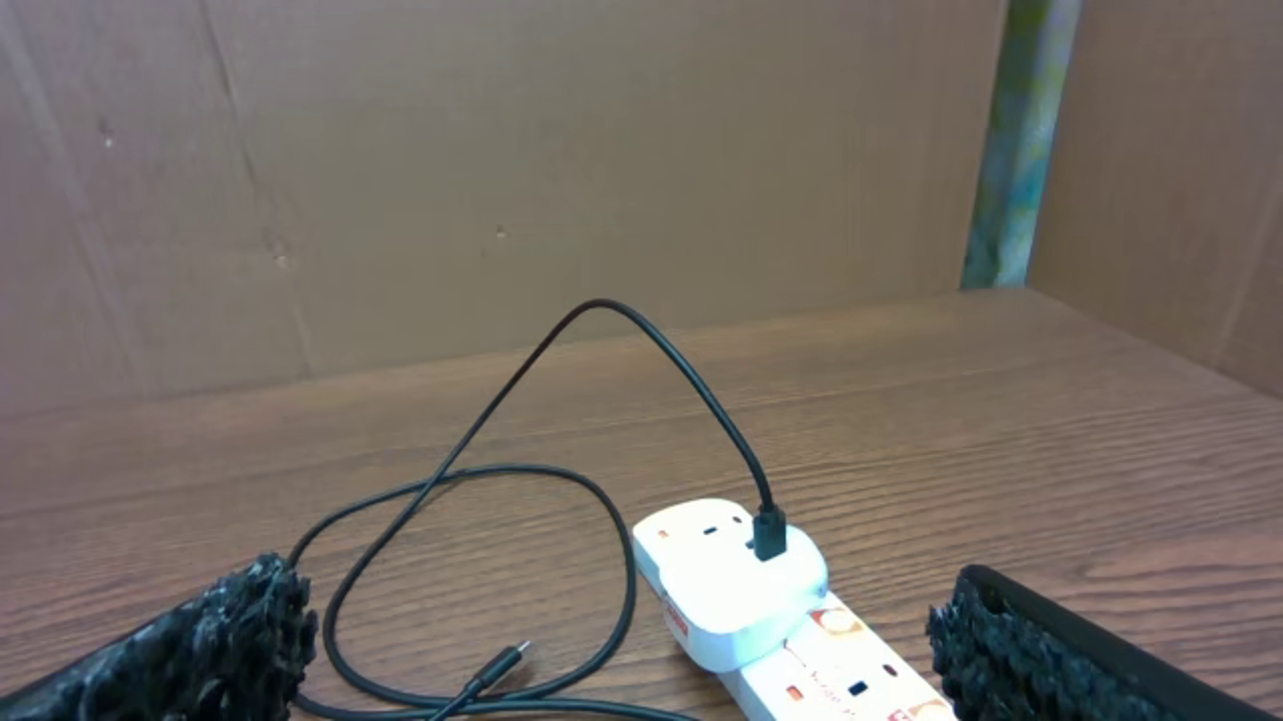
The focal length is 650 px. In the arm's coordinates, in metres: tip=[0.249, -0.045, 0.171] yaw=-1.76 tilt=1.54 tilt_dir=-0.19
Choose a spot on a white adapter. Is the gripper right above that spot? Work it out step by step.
White adapter: at (736, 599)
Spot straight below the gripper: below the image
Error right in the image ≈ 0.031 m
Error up in the image ≈ 0.123 m
Image right, in the arm's axes = (cos(yaw), sin(yaw)) = (cos(-1.76), sin(-1.76)) = (-0.188, -0.982)
Image up, in the arm's axes = (-sin(yaw), cos(yaw)) = (0.982, -0.188)
Move = error right × image right + error up × image up = 0.031 × (-0.188, -0.982) + 0.123 × (0.982, -0.188) = (0.115, -0.054) m
Target = tip + move = (0.249, -0.045) + (0.115, -0.054) = (0.364, -0.099) m
Length of the move = √(0.115² + (-0.054)²) = 0.127 m
Lined up (within 0.02 m)? 0.127 ≥ 0.02, so no
